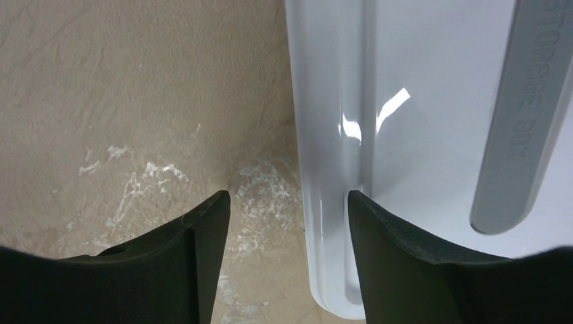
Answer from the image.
Quick one: depth of the spot at pixel (307, 57)? Use centimeters. Roughly is fine. Tell me briefly. -> It's 13 centimetres away.
The spot at pixel (215, 116) is how far from the camera? Use centimeters. Roughly is fine. Tell me briefly. -> Estimated at 14 centimetres.
the camera and the spot at pixel (93, 245) less than 10 centimetres apart? Yes or no? -> No.
Guess how far the spot at pixel (189, 101) is from the lens. Use centimeters. Roughly is fine. Tell me briefly. -> Its depth is about 14 centimetres.
Can you measure the spot at pixel (392, 157) to the spot at pixel (93, 245)? Use centimeters. Roughly is fine. Tell me briefly. -> Around 17 centimetres, point to point.
How far is the spot at pixel (152, 139) from where the picture was taken? Use centimeters. Roughly is fine. Tell me briefly. -> I'd say 14 centimetres.
Quick sanity check: the spot at pixel (142, 157) more than 7 centimetres out from the camera? Yes or no? -> Yes.
How far off is the spot at pixel (152, 139) from the spot at pixel (215, 116)? Use centimeters. Roughly is fine. Tell me briefly. -> roughly 3 centimetres
